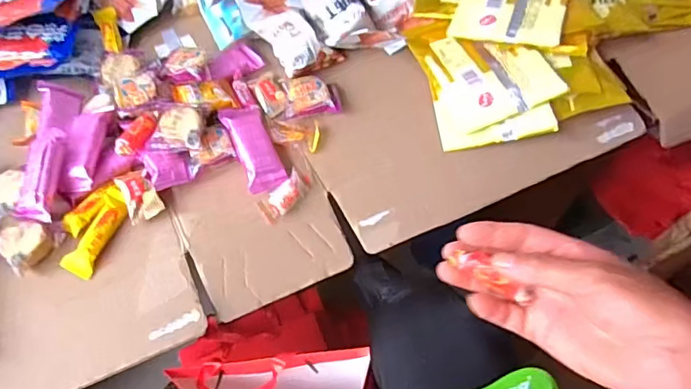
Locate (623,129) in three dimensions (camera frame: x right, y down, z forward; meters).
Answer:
(0.274, -0.065, 0.551)

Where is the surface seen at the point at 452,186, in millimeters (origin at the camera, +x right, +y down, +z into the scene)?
(100, -8, 508)

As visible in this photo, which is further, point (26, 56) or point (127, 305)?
point (26, 56)

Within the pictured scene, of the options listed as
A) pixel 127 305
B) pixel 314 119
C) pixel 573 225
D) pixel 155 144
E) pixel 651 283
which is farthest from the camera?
pixel 573 225

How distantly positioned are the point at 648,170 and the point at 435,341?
60.5cm

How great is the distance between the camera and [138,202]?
452mm

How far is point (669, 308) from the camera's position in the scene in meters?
0.301

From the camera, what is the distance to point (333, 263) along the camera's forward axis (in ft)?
1.569

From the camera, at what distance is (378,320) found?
0.441m

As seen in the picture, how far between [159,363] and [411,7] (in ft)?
1.841

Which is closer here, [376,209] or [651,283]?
[651,283]

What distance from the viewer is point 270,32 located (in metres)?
0.546

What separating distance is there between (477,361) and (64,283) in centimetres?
35.6

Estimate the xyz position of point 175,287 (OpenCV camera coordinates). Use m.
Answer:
(-0.149, 0.081, 0.433)

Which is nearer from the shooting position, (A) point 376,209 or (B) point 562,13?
(A) point 376,209

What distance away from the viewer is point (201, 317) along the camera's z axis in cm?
42.7

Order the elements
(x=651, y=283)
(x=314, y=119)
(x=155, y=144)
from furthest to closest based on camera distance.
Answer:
(x=314, y=119) → (x=155, y=144) → (x=651, y=283)

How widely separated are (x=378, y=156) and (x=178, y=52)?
9.47 inches

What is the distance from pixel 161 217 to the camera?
0.455 m

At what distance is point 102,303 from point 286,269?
0.534 feet

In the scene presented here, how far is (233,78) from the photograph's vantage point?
541 mm

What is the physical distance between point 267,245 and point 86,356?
0.178m

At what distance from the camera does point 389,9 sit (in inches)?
23.48
